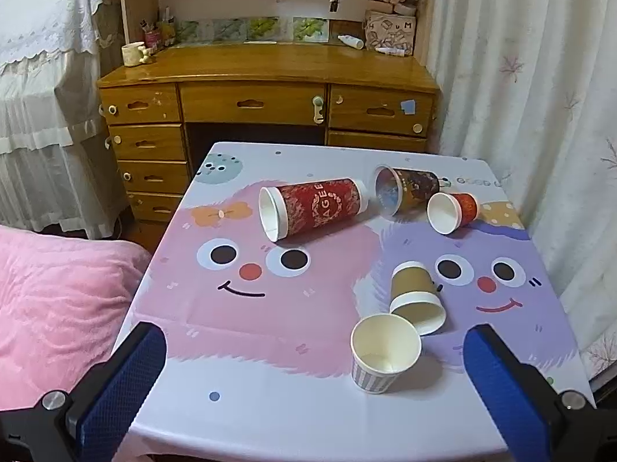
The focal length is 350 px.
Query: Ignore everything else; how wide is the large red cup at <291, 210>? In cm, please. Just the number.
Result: 7.6
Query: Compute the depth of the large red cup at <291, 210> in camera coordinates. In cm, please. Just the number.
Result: 56.4
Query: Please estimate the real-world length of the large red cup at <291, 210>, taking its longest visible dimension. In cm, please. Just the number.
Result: 19.4
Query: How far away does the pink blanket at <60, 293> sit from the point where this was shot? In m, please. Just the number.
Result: 0.615
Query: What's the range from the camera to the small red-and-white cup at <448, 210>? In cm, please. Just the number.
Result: 62.2
